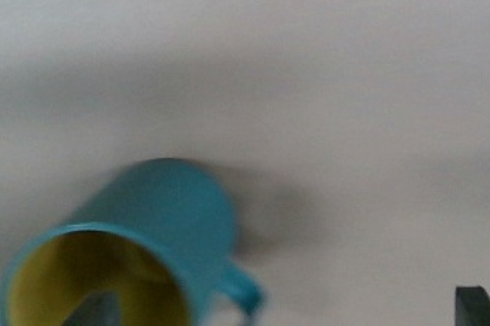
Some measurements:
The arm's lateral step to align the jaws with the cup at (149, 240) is 57 millimeters to the left.
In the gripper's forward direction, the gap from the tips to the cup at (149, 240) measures 58 millimeters.
